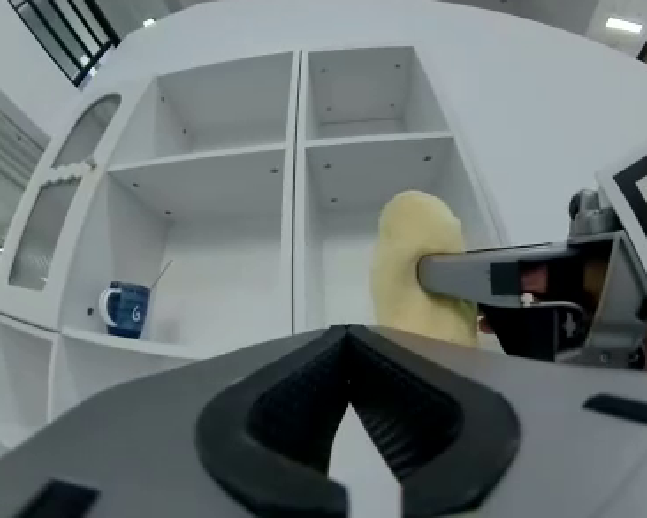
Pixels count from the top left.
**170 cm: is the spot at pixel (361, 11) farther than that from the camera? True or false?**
False.

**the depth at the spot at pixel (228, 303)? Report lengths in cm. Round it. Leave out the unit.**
59

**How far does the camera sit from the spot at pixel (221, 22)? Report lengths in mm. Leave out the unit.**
1208

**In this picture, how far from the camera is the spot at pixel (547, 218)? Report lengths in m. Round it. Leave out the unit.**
0.55

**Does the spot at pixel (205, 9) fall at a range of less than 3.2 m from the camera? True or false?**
True.

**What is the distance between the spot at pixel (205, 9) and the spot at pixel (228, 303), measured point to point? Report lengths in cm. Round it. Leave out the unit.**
220

